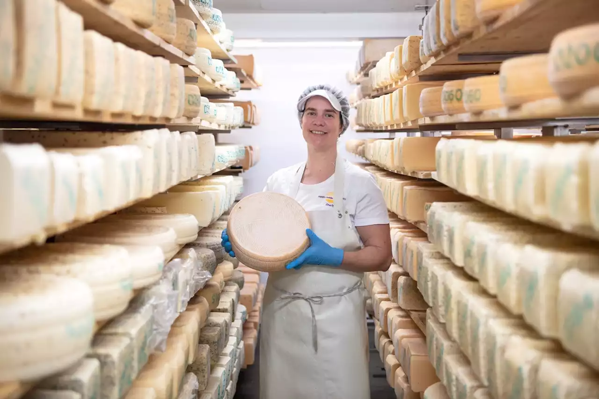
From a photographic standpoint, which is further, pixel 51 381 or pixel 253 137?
pixel 253 137

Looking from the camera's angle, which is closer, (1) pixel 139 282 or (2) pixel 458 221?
(1) pixel 139 282

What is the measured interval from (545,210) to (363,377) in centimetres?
151

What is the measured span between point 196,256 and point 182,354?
18.6 inches

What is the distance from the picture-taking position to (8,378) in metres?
1.00

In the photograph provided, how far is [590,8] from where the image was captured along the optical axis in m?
1.58

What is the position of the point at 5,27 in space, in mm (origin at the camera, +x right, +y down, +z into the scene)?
(-502, -295, 999)

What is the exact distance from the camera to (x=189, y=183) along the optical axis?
3191 mm

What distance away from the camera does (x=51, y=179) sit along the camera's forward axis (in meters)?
1.13

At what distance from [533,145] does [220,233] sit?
2.14 meters

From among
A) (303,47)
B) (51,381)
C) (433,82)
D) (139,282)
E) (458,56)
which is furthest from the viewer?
(303,47)

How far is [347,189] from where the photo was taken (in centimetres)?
270

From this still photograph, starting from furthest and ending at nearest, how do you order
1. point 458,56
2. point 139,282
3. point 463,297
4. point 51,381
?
point 458,56 → point 463,297 → point 139,282 → point 51,381

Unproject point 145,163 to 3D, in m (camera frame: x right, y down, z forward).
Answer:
(-0.47, -0.11, 1.77)

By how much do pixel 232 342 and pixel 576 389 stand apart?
8.75 ft

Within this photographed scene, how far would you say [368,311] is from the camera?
5.51 meters

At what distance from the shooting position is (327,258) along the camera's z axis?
249 centimetres

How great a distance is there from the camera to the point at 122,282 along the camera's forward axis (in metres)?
1.46

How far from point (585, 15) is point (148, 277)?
1.44 m

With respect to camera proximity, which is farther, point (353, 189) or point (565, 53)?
point (353, 189)

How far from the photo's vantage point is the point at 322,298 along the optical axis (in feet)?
8.58

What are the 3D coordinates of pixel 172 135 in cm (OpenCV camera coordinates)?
(-47, -23, 215)

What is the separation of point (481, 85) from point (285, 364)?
4.79ft
